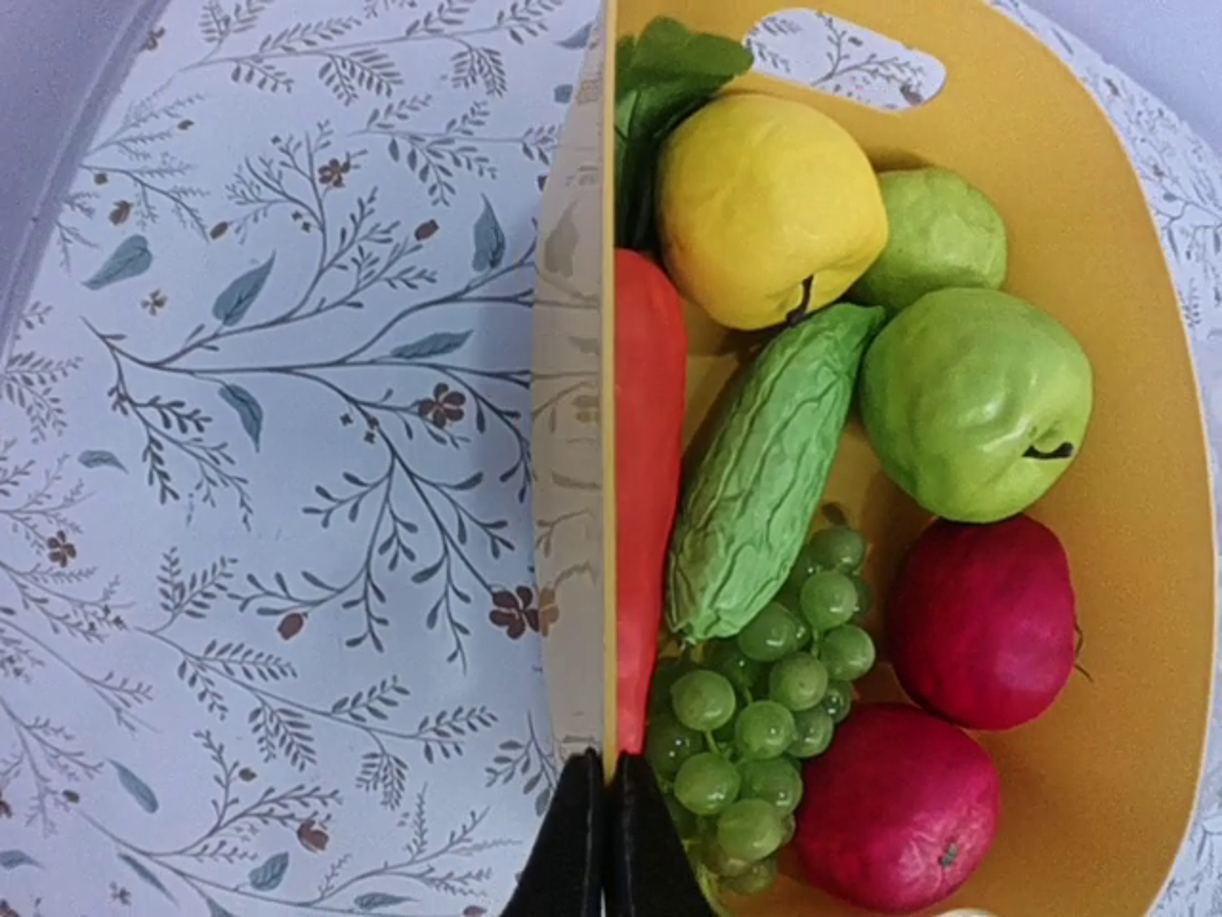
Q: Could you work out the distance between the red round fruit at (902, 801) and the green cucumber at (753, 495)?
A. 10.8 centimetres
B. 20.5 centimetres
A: A
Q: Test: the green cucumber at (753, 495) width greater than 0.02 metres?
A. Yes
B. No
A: A
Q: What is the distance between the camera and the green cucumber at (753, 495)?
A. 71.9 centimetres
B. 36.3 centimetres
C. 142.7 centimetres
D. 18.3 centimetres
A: D
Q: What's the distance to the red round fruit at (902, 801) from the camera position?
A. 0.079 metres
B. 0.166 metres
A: B
